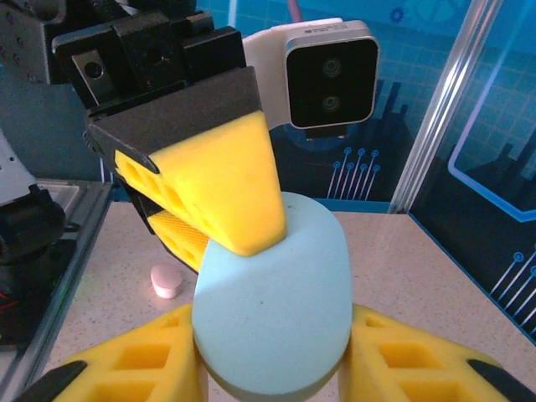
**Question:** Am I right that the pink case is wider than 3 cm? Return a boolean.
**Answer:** True

